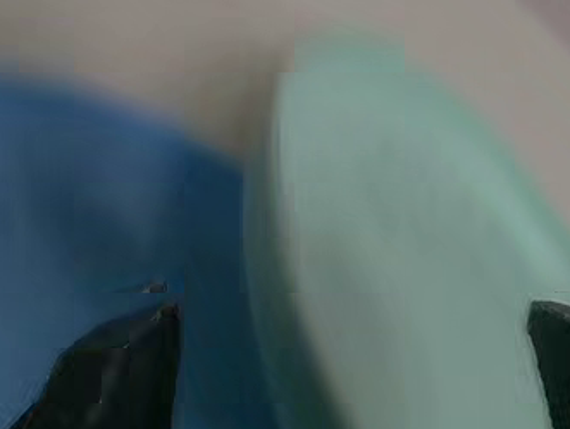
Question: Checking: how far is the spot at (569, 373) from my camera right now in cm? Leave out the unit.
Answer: 8.8

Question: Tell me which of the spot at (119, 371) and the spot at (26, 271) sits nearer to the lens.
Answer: spot at (119, 371)

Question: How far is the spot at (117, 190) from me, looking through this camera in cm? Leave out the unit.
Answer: 14.8

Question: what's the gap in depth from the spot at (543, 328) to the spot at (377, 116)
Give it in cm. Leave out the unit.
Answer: 11.5

